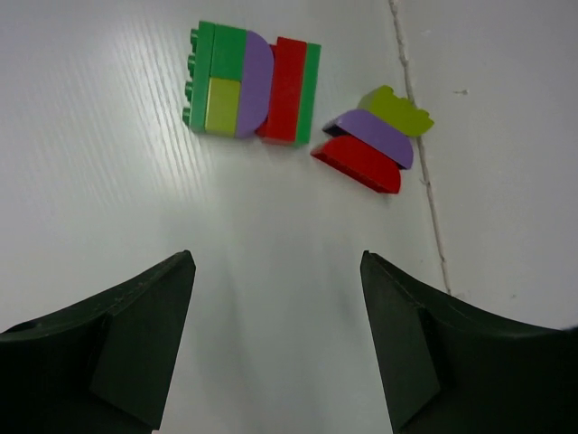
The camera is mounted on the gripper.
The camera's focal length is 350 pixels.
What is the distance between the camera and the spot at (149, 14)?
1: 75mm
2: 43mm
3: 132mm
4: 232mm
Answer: 4
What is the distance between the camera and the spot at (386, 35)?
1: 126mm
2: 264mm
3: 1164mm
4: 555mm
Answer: 2
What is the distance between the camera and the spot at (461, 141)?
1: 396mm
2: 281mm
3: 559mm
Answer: 2
